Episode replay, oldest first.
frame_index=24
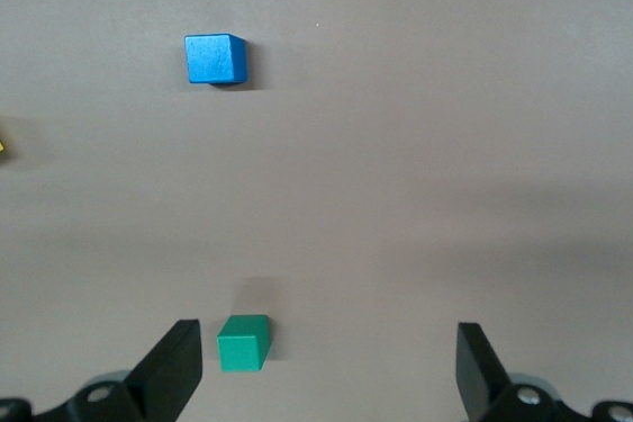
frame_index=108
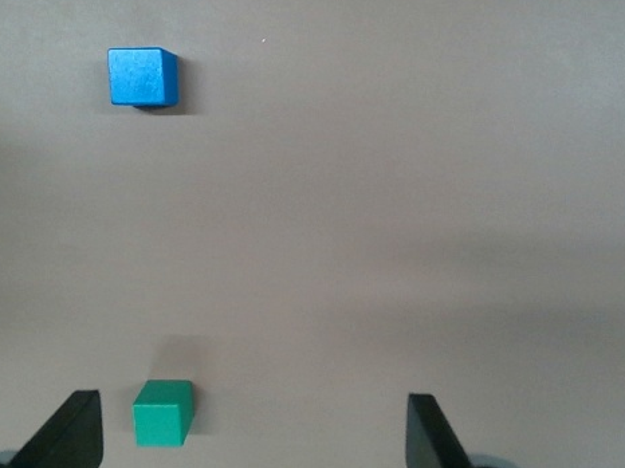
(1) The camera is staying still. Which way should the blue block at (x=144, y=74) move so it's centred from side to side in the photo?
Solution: right
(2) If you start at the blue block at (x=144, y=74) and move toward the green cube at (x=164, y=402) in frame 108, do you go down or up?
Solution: down
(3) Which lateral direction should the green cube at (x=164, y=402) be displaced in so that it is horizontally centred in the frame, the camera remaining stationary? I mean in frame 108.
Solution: right
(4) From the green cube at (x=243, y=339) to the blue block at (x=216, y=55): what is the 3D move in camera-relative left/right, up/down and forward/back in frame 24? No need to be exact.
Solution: 1 cm to the left, 32 cm up, 7 cm back
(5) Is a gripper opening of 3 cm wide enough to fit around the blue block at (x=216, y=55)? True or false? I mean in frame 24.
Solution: false
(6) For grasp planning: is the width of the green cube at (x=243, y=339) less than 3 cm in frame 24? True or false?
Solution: false
